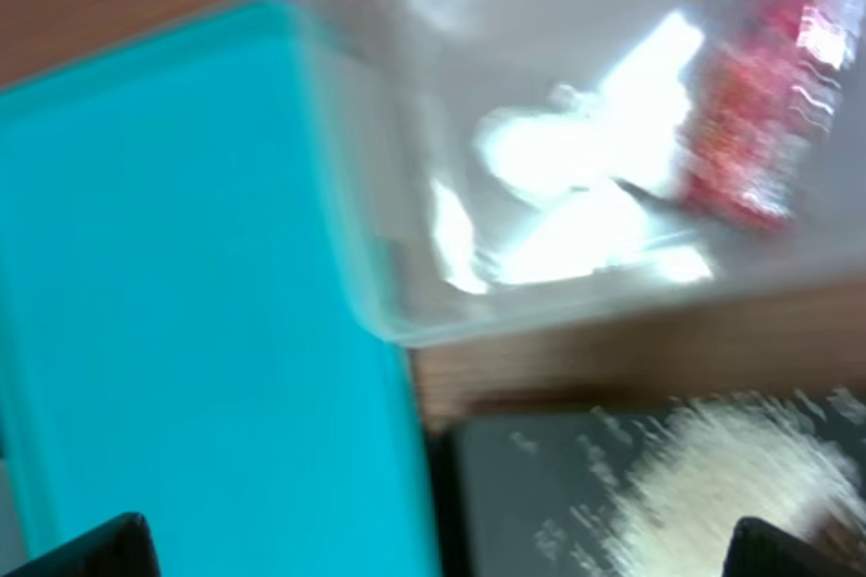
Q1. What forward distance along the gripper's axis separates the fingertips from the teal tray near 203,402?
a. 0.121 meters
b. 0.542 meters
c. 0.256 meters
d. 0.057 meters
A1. c.

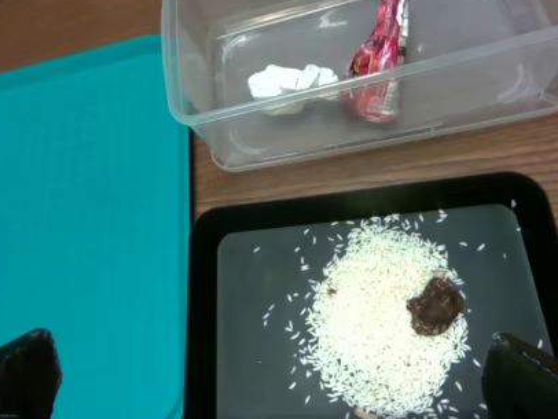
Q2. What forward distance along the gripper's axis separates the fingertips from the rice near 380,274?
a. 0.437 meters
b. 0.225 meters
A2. b.

